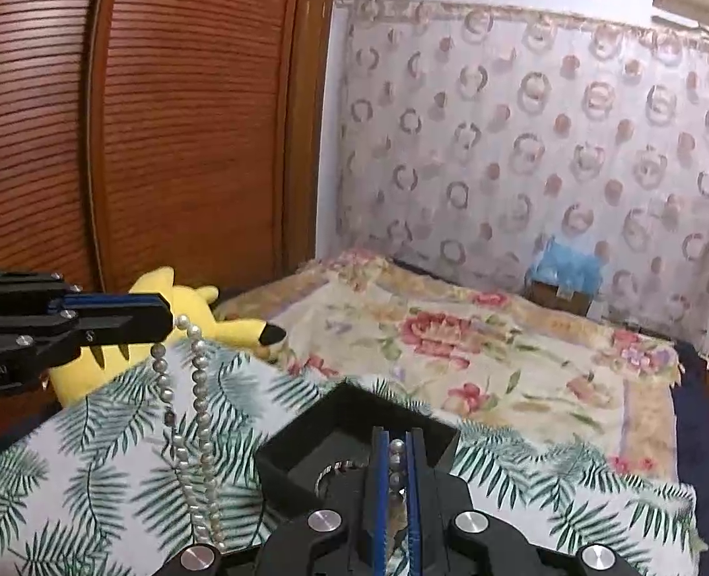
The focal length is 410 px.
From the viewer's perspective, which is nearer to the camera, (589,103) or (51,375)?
(51,375)

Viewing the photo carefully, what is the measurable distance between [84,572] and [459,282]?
7.100 ft

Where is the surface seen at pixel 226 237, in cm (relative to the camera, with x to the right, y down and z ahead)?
(-42.0, -17.0, 128.5)

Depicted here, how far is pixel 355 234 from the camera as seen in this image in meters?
2.479

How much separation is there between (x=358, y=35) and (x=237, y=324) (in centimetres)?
197.6

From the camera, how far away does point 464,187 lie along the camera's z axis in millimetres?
2036

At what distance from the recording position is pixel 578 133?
65.12 inches

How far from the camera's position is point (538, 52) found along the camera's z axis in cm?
161.7

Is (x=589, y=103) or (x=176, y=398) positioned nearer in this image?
(x=176, y=398)

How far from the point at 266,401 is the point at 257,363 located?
0.079 metres

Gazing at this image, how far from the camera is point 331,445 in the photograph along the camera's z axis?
0.381 metres

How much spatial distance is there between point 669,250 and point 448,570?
2091 mm

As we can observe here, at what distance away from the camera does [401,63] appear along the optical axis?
78.37 inches

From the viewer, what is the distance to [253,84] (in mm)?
1186

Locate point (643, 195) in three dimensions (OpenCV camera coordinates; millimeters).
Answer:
(1349, -493, 1550)

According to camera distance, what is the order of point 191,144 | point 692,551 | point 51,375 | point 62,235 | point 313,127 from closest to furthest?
1. point 692,551
2. point 51,375
3. point 62,235
4. point 191,144
5. point 313,127

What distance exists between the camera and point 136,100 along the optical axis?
33.88 inches

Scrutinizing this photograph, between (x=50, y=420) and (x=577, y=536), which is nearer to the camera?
(x=577, y=536)

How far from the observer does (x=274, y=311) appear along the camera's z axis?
1.165m

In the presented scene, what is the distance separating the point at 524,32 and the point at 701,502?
80.82 inches

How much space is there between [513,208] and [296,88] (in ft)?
3.979

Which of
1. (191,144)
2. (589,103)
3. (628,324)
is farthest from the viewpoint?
(628,324)

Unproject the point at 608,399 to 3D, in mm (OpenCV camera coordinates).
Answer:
(661, 276, 881)
